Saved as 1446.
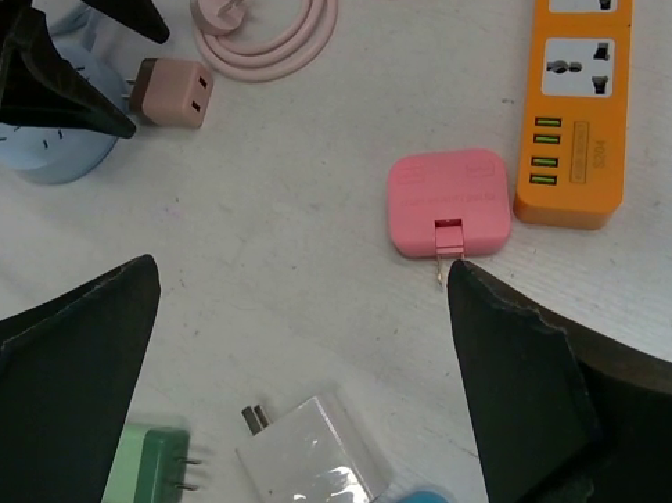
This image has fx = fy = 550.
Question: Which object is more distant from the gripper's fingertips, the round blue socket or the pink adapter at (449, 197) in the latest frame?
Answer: The round blue socket

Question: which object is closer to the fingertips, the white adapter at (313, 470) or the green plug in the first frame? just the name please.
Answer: The white adapter

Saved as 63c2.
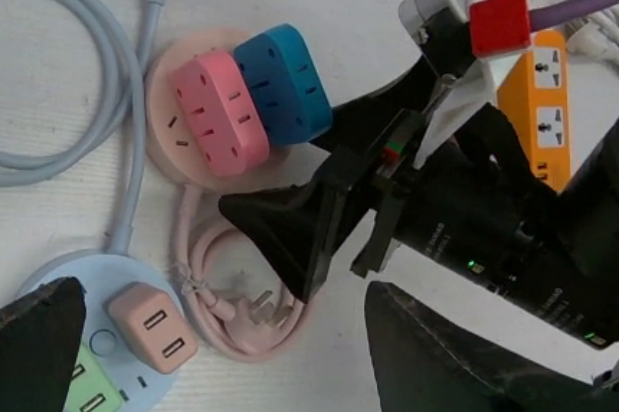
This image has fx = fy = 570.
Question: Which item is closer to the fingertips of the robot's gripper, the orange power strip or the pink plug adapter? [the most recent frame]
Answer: The pink plug adapter

